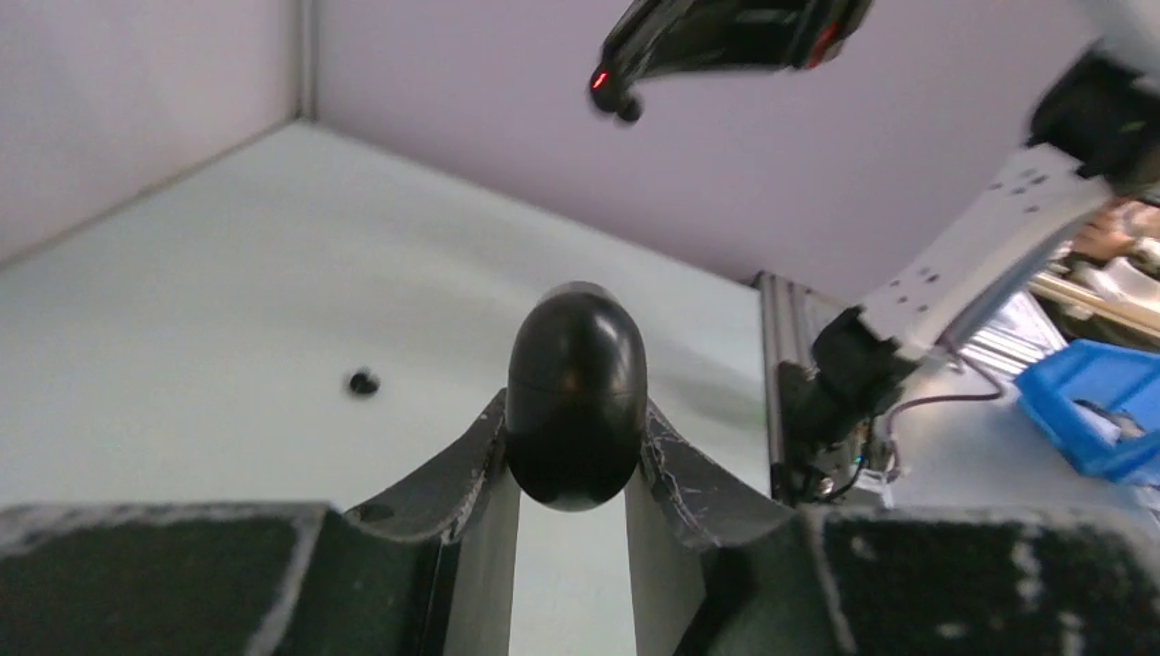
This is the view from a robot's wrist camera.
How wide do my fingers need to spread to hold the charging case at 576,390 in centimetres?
Approximately 2 cm.
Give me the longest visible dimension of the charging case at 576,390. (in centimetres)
Approximately 4 cm.
